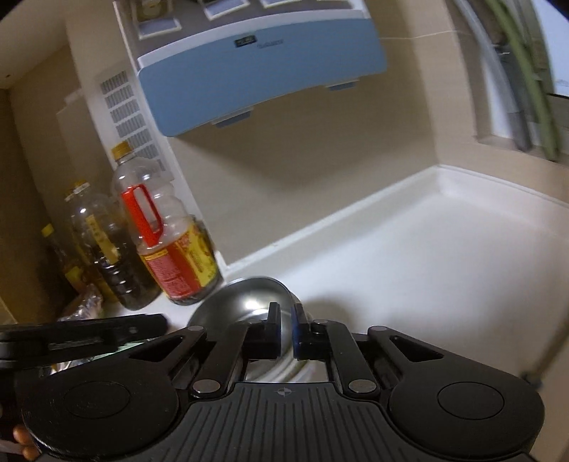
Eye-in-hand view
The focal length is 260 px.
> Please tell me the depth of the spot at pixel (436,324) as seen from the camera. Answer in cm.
around 25.9 centimetres
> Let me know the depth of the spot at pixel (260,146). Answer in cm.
around 34.7 centimetres
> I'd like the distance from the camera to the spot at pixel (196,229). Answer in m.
around 0.439 metres
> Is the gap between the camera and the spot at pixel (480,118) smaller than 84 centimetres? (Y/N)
Y
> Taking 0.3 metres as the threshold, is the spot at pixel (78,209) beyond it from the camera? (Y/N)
Y
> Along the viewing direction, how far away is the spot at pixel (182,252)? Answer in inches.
around 15.8 inches
